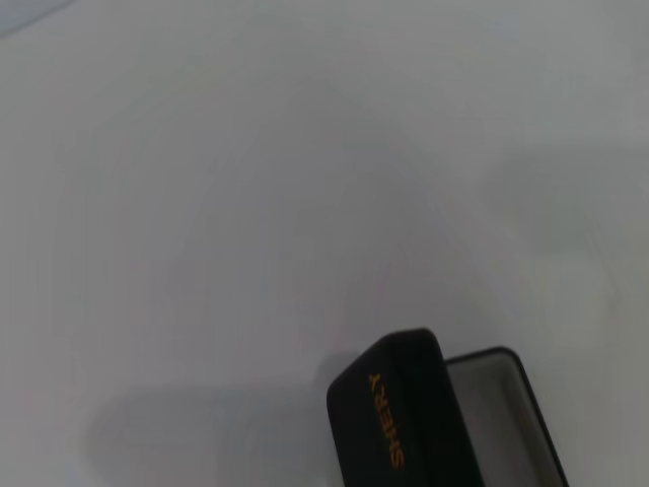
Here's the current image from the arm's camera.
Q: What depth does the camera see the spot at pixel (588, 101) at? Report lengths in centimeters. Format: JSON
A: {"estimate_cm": 31.7}
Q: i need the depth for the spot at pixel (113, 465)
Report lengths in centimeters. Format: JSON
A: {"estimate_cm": 26.2}
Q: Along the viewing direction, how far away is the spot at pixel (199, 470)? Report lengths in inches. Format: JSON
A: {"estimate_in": 10.2}
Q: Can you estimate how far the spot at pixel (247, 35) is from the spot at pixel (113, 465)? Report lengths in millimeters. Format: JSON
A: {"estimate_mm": 237}
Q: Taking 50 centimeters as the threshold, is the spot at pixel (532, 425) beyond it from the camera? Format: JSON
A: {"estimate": false}
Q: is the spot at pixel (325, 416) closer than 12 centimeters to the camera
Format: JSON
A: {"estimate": false}
